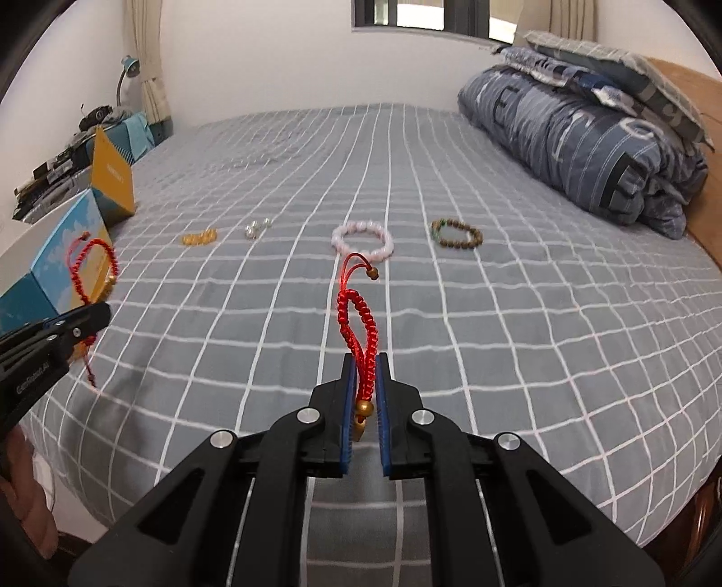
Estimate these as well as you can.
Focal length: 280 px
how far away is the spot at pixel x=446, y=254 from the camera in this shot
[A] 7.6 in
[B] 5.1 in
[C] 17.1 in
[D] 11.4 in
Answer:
D
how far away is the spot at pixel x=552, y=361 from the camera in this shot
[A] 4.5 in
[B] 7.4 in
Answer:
B
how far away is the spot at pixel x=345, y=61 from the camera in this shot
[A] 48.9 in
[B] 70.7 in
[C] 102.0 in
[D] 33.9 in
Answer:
D
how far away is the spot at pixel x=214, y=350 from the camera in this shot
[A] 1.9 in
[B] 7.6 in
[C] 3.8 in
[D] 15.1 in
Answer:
B
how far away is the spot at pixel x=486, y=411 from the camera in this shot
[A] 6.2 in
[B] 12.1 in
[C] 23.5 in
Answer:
A
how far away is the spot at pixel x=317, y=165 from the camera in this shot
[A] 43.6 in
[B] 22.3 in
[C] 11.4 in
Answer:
B
